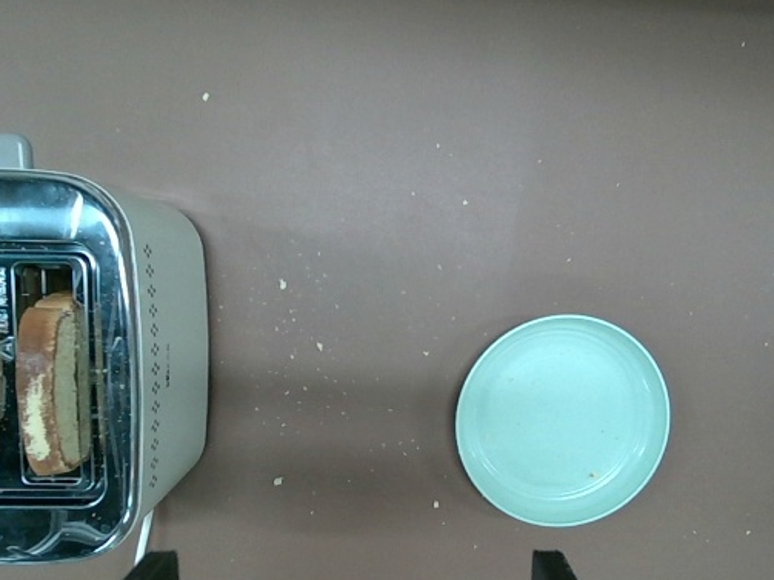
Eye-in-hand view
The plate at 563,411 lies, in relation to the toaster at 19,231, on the right side of it in the image.
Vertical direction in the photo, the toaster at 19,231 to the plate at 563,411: down.
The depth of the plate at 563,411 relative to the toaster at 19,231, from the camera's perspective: farther.
